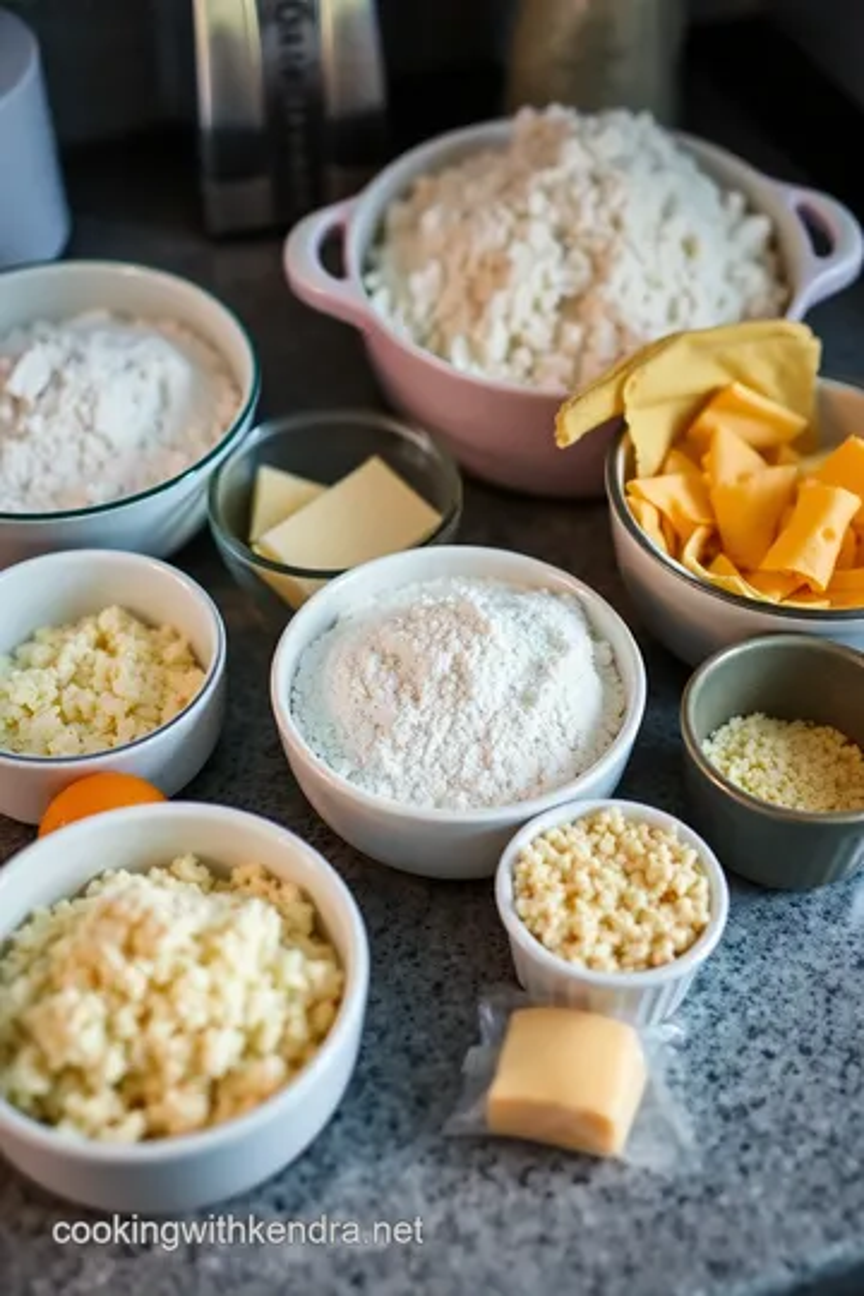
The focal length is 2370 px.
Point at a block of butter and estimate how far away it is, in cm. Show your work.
Location: (351, 522)
Opposite edges: (260, 550), (423, 500)
Apparent size = sqrt((423 - 260)^2 + (550 - 500)^2) = 170 px
True size: about 7.5 cm
Distance = focal length * true size / apparent size = 2370 * 7.5 / 170 = 104.6 cm
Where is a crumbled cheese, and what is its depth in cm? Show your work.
Location: (567, 253)
Opposite edges: (370, 272), (774, 234)
Apparent size = sqrt((774 - 370)^2 + (272 - 234)^2) = 406 px
True size: about 18.0 cm
Distance = focal length * true size / apparent size = 2370 * 18.0 / 406 = 105.1 cm
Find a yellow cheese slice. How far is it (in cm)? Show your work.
Location: (711, 373)
Opposite edges: (625, 416), (817, 342)
Apparent size = sqrt((817 - 625)^2 + (416 - 342)^2) = 206 px
True size: about 8.7 cm
Distance = focal length * true size / apparent size = 2370 * 8.7 / 206 = 100.1 cm
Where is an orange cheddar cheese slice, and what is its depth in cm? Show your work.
Location: (747, 418)
Opposite edges: (699, 414), (805, 423)
Apparent size = sqrt((805 - 699)^2 + (423 - 414)^2) = 106 px
True size: about 4.5 cm
Distance = focal length * true size / apparent size = 2370 * 4.5 / 106 = 100.6 cm
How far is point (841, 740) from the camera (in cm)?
95.0
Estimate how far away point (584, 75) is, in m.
1.129
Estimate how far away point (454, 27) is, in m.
1.221
